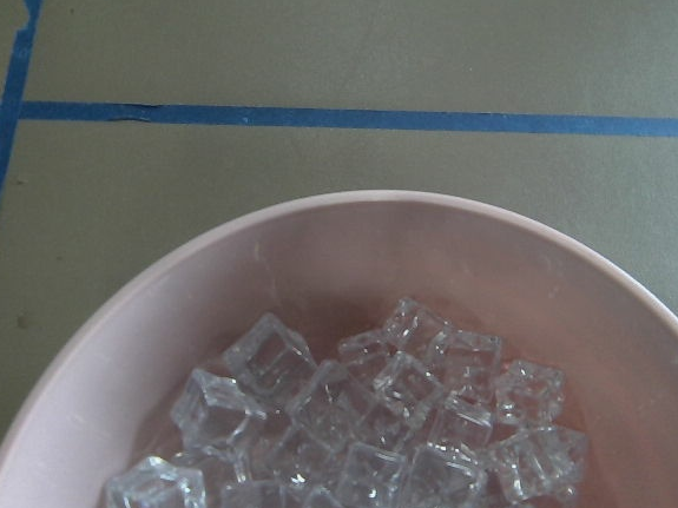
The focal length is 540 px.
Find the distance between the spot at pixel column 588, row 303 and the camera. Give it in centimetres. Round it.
16
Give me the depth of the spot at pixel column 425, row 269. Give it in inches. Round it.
7
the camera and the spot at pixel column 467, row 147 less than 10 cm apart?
no
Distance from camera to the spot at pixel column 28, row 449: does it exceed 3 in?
yes
